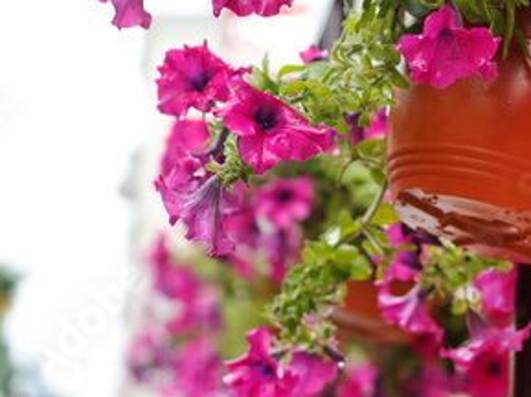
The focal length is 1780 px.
The estimated depth of the blurred pink flower @ [269, 129] from the camera is 1.143 m.
